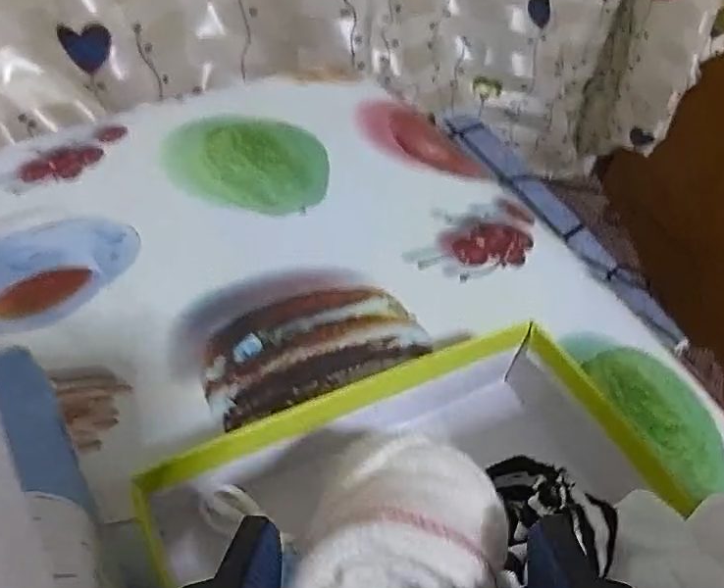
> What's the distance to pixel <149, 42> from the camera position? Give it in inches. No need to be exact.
about 17 inches
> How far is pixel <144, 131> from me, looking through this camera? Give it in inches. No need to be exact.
about 13 inches
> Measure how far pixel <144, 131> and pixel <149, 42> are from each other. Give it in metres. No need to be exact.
about 0.16 metres
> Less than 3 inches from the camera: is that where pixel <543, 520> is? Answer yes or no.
no
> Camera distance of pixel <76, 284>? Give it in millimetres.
about 247 millimetres
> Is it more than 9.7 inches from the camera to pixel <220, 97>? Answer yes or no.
yes
